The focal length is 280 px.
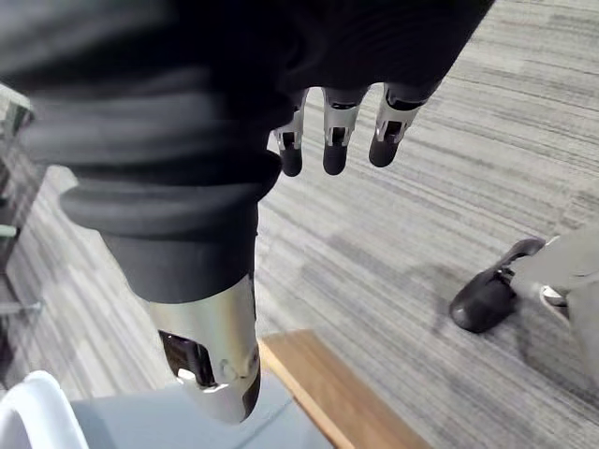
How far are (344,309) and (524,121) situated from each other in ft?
1.62

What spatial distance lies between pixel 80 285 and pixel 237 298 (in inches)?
56.48

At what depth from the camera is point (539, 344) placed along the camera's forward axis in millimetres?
456

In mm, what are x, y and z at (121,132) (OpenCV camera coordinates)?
(-27, -17, 47)

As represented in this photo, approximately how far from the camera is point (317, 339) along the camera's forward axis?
0.64 meters

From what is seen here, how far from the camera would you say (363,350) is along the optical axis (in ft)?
1.94

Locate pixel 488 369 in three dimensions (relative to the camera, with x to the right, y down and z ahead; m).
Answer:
(0.340, 0.231, 0.485)

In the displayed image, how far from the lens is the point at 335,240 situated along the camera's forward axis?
25.98 inches

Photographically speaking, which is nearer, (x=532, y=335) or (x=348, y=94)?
(x=348, y=94)

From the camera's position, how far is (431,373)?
524 millimetres

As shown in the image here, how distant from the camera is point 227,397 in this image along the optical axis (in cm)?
8.4

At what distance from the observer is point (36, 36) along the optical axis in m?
0.04

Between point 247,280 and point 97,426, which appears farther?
point 97,426

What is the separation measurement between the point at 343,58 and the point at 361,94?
63mm

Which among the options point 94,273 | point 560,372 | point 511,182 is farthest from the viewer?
point 94,273

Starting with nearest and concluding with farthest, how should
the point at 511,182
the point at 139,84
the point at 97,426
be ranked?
the point at 139,84 → the point at 97,426 → the point at 511,182

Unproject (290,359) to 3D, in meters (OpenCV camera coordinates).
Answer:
(0.002, 0.224, 0.508)

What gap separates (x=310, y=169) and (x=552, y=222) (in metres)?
0.48

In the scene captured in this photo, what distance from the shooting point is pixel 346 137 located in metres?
0.17

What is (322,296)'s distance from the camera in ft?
2.15

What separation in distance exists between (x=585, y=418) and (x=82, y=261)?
5.148 ft

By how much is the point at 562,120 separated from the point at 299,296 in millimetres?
603

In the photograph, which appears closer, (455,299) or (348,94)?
(348,94)
